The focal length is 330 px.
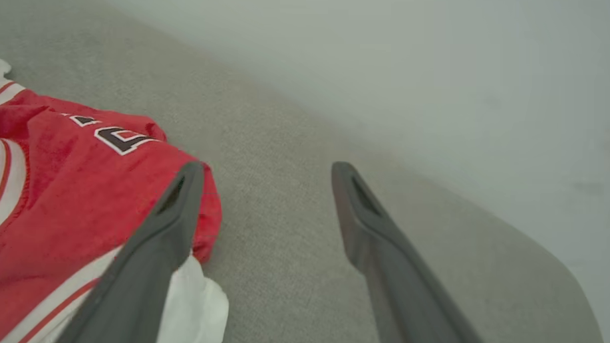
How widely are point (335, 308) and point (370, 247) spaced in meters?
0.210

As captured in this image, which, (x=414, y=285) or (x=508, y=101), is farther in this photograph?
(x=508, y=101)

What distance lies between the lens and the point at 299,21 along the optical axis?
556 millimetres

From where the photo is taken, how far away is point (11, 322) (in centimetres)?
16.8

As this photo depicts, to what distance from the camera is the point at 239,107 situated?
1.295ft

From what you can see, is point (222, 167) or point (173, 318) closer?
point (173, 318)

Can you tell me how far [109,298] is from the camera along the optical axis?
0.207ft

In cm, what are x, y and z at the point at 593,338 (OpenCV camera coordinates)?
(31.2, 18.1, 38.5)

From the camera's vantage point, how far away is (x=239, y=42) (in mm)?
617

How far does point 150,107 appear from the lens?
1.091 ft

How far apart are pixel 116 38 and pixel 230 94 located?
0.585 feet

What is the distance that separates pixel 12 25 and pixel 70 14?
0.082 m

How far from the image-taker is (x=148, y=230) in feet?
0.260

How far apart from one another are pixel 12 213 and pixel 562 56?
2.072 feet

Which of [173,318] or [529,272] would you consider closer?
[173,318]

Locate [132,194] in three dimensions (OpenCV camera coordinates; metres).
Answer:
(-0.105, 0.014, 0.189)

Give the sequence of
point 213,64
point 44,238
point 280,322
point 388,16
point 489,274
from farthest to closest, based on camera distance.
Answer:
point 388,16
point 213,64
point 489,274
point 280,322
point 44,238

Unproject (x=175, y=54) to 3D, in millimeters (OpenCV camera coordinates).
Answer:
(-182, -166, 430)

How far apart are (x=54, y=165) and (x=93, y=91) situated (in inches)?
6.39

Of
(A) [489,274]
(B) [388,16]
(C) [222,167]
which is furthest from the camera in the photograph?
(B) [388,16]

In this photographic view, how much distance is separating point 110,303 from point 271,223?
0.236 metres

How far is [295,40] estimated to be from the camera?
578 mm

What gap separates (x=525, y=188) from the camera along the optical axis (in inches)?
23.49
